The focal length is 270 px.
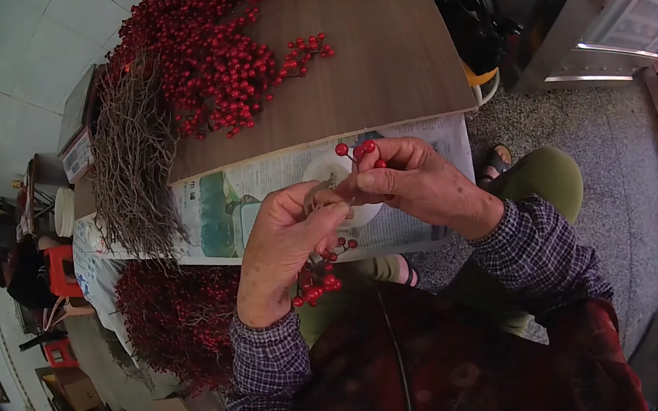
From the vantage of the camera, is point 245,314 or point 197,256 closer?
point 245,314

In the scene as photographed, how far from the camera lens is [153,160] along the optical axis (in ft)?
1.45

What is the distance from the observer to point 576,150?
0.64 meters

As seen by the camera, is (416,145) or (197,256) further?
(197,256)

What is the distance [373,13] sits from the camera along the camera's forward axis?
357mm

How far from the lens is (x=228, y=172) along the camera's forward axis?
0.44 meters

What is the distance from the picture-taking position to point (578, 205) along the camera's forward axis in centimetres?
26.9

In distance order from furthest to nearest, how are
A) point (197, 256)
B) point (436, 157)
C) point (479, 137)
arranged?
point (479, 137)
point (197, 256)
point (436, 157)

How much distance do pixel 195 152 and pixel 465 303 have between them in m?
0.53

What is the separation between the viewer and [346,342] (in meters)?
0.35

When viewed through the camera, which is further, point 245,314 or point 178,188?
point 178,188

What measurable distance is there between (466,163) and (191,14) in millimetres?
588

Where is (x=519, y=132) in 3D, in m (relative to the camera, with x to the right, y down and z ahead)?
(0.626, -0.236, 0.712)

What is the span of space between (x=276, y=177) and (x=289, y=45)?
21.2 centimetres

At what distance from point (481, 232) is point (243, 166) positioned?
0.36 metres

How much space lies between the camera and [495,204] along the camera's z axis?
0.752 feet

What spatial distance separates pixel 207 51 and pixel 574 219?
68.7 centimetres

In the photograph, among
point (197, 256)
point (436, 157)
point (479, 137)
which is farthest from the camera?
point (479, 137)

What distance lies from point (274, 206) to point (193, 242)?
0.31 meters

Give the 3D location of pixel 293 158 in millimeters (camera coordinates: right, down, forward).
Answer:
(-55, -71, 404)

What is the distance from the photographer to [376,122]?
349 millimetres

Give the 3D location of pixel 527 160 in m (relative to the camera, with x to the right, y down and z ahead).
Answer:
(0.298, -0.064, 0.325)

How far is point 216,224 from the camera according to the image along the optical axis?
446 millimetres
